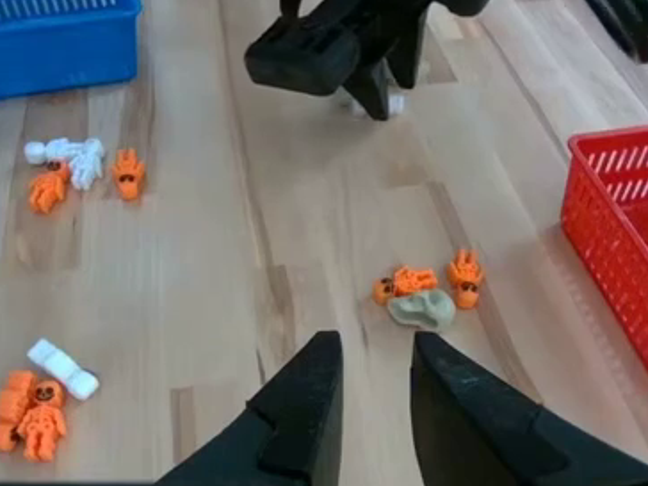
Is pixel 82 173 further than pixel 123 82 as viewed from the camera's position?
No

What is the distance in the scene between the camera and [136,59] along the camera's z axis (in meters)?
0.404

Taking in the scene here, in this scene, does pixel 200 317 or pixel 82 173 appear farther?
pixel 82 173

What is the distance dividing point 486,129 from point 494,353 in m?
0.174

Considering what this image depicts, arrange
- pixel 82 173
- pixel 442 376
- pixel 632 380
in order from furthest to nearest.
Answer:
1. pixel 82 173
2. pixel 632 380
3. pixel 442 376

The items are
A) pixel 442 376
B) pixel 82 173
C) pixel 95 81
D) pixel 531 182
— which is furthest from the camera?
pixel 95 81

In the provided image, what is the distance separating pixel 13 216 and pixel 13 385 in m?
0.117

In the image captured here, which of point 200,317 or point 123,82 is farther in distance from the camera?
point 123,82

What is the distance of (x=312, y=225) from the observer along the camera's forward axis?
0.343 m

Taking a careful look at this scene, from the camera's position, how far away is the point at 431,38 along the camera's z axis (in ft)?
1.534

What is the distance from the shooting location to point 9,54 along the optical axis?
0.370m

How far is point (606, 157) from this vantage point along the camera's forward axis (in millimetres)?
327

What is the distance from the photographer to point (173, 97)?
410mm

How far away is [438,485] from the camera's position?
8.7 centimetres

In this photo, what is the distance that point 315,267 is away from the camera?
32.4cm

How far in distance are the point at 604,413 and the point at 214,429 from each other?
18.7 cm

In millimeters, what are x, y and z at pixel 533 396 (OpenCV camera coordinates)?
(103, 75, 281)

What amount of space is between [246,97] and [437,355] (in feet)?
1.148

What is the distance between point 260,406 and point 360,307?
0.237 meters

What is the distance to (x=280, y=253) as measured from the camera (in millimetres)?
329

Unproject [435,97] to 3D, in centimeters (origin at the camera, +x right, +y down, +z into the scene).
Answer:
(8.0, -10.5, 42.3)

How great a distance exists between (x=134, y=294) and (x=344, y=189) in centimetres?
13.9

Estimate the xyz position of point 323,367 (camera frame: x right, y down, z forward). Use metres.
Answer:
(0.000, 0.019, 0.088)
